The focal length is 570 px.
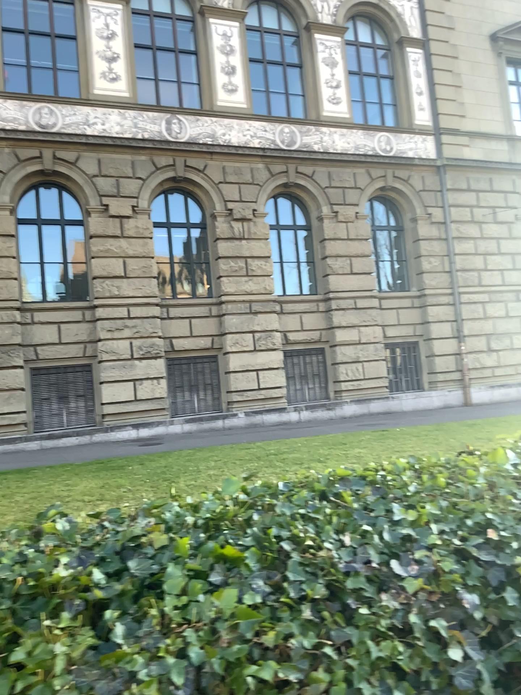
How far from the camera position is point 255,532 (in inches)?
58.0

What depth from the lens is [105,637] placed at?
1.15 meters

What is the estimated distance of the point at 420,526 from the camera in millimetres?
1520

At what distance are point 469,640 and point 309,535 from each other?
0.42 meters

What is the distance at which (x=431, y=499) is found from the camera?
5.50 feet

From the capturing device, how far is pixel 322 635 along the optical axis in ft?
3.90

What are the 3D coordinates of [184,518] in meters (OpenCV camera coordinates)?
(-0.21, 0.50, 1.60)

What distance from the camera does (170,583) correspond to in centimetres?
128

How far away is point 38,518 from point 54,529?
0.15 meters

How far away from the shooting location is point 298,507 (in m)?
1.59

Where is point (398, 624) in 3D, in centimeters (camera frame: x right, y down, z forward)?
(30, 62, 125)

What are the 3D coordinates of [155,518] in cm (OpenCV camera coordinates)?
(-30, 51, 164)

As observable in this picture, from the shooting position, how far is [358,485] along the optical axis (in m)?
1.76

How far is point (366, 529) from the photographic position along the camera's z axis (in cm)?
150

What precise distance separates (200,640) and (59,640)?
0.90 ft
